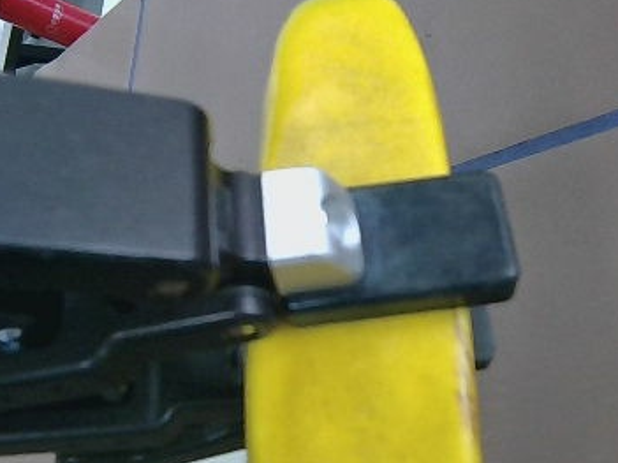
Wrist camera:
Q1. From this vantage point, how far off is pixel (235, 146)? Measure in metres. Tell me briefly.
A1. 0.736 metres or so.

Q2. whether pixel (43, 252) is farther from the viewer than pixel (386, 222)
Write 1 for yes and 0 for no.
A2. 0

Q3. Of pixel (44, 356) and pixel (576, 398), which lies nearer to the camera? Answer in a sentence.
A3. Pixel (44, 356) is nearer.

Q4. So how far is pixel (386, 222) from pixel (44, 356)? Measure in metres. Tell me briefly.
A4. Roughly 0.056 metres in a straight line.

